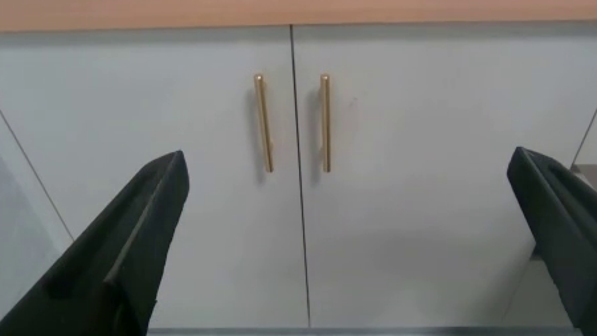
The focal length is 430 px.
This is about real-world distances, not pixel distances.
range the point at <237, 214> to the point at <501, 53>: 17.5 inches
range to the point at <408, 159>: 24.5 inches
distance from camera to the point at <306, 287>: 32.9 inches
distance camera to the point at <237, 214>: 27.9 inches
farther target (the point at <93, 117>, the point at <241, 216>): the point at <241, 216>
